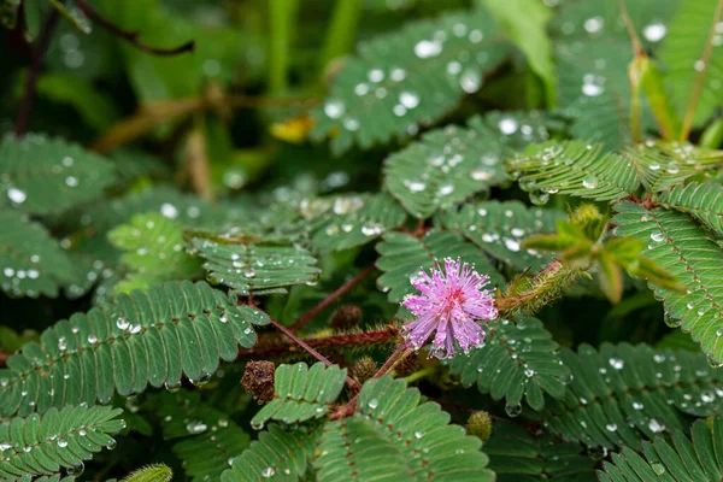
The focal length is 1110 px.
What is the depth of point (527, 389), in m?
0.23
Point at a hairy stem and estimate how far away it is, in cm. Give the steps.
Position in the image: (322, 342)
Opposite edges: (239, 352), (395, 334)
Span in pixels = √((395 - 239)² + (352 - 334)²) = 157 px
Actual span ≈ 3.4 cm
Distance = focal length · actual span / span in pixels = 1110 · 3.4 / 157 = 24.0 cm
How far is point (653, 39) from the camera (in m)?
0.34
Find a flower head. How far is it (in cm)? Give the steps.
Position in the image: (448, 309)
Opposite edges: (430, 353), (471, 268)
Span in pixels = √((471 - 430)² + (353 - 268)²) = 94 px
Actual span ≈ 1.8 cm
Distance = focal length · actual span / span in pixels = 1110 · 1.8 / 94 = 21.3 cm
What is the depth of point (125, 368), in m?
0.23
